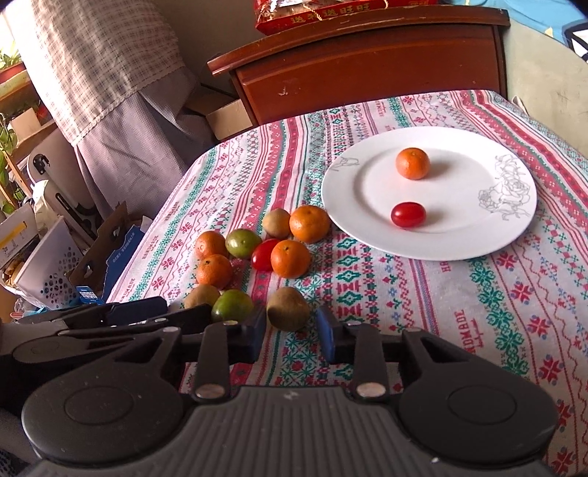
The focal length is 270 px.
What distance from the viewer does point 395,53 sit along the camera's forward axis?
0.309 metres

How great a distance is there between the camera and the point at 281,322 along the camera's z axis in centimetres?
15.3

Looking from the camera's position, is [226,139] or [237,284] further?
[226,139]

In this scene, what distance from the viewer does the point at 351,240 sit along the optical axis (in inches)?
8.44

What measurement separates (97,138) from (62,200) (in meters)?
0.256

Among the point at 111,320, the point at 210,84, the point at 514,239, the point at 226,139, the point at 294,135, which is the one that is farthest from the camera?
the point at 210,84

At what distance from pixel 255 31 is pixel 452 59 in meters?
0.598

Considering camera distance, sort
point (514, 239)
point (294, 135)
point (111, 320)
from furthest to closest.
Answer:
point (294, 135)
point (111, 320)
point (514, 239)

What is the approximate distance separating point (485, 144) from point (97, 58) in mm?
701

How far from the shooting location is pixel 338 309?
0.572ft

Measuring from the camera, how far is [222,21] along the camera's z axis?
59.7cm

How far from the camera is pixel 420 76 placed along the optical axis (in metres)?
0.327

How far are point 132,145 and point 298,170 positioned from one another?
0.439 meters

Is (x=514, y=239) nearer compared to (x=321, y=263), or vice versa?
(x=514, y=239)

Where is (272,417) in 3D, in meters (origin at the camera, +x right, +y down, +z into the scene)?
(-0.004, 0.035, 0.049)

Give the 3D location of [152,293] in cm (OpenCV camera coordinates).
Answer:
(-14.2, 4.8, 25.5)

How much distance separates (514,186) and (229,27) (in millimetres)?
841

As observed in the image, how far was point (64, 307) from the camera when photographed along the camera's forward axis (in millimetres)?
523

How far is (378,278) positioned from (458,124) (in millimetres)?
269

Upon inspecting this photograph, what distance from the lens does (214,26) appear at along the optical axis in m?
0.609

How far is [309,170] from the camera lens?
0.317 meters

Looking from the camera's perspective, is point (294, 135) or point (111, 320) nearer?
point (111, 320)

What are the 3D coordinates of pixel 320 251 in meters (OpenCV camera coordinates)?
(0.024, 0.004, 0.220)
